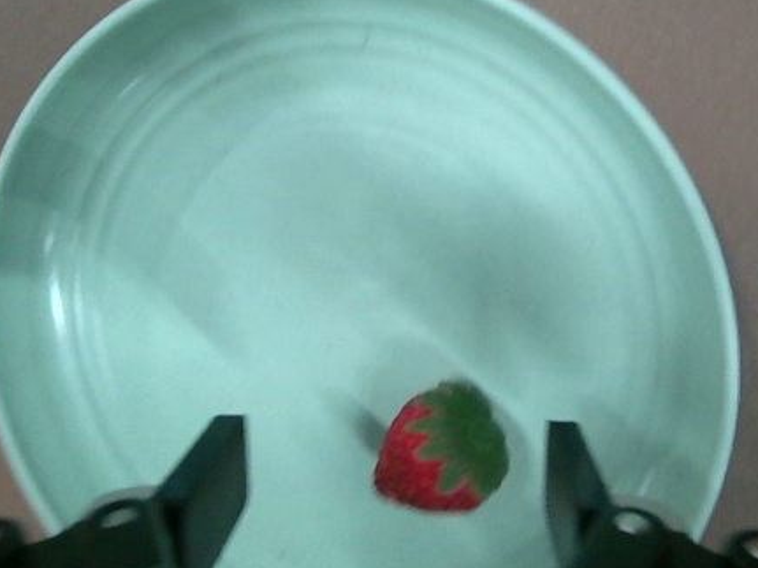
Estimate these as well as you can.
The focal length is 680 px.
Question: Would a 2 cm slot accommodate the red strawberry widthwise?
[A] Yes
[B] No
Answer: [B] No

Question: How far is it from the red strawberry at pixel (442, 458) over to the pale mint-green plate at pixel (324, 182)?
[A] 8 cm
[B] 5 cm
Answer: [A] 8 cm

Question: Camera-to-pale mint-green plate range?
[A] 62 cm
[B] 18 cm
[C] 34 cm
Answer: [B] 18 cm

